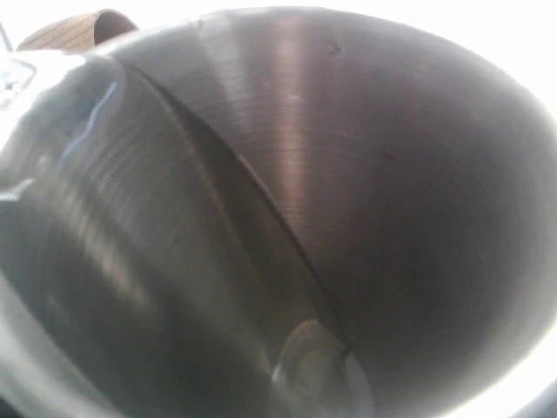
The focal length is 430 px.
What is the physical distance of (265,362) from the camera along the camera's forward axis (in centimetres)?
7.1

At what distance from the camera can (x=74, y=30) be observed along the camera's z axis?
0.849 feet
